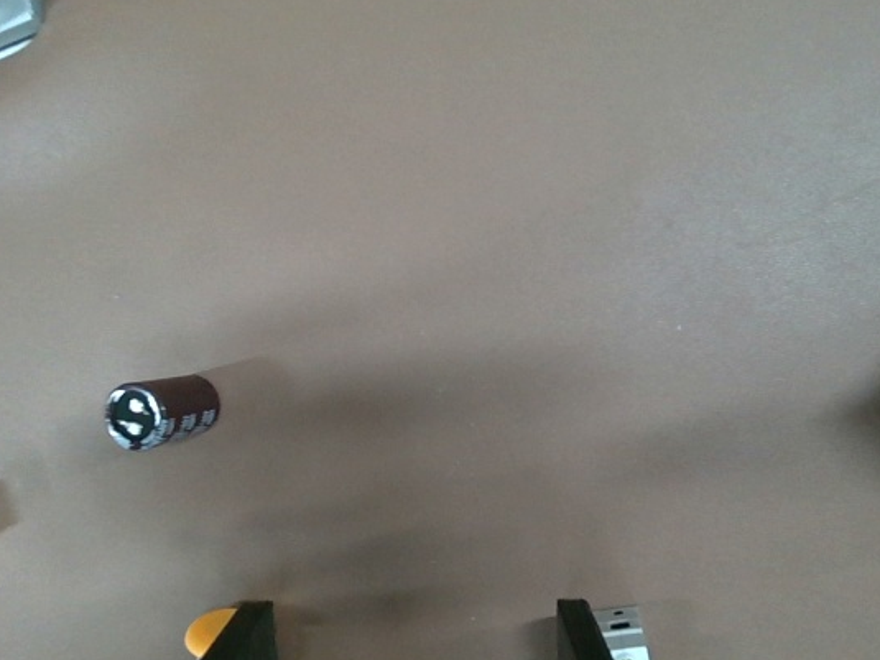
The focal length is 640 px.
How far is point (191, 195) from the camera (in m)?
0.311
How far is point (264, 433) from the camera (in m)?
0.317
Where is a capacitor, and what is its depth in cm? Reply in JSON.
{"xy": [150, 413], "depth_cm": 27.3}
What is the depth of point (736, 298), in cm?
26.8
